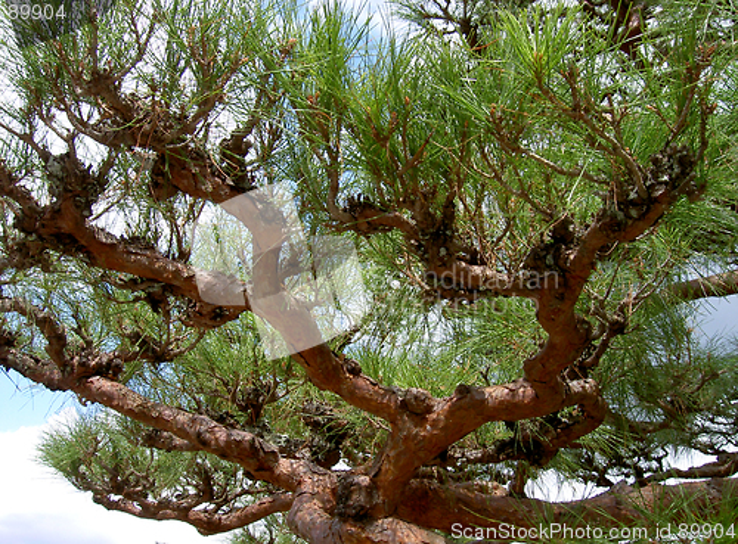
Side to side, the width of the thick branch seen at (199, 516) is about 0.05 m.
In the real scene, the thick branch seen at (199, 516) and the knot on branch seen at (95, 366) are separated by 0.59 m, point to point.
The object referred to as the thick branch seen at (199, 516) is roughly 0.49 m long.
At full length, the knot on branch seen at (95, 366) measures close to 0.11 m.
Between the thick branch seen at (199, 516) and the knot on branch seen at (95, 366), the one that lies farther from the camera is the thick branch.
